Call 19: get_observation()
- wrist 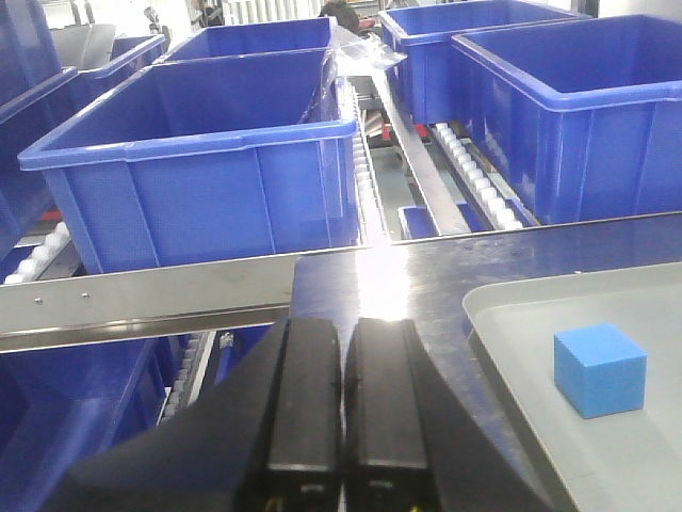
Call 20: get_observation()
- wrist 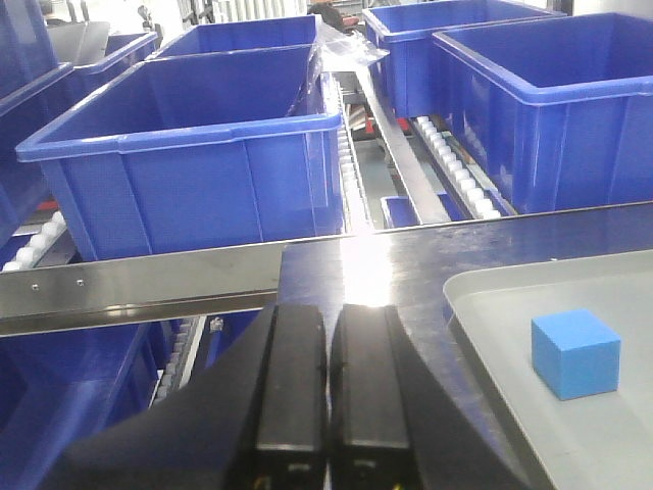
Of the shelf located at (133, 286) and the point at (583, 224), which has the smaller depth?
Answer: The point at (583, 224) is in front.
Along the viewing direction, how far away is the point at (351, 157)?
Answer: Roughly 95.4 cm.
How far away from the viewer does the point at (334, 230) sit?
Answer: 62.1 cm, roughly.
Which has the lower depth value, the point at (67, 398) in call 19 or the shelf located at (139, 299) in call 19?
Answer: The shelf located at (139, 299) in call 19, I think.
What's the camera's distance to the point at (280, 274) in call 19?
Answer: The point at (280, 274) in call 19 sits about 63.2 cm away.
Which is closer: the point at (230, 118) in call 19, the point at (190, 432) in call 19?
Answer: The point at (190, 432) in call 19, by the look of it.
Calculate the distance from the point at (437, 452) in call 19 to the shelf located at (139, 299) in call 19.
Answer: It's about 62.6 cm.
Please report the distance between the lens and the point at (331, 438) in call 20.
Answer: 8.2 cm.
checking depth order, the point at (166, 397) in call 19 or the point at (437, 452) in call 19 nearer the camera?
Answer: The point at (437, 452) in call 19, I think.
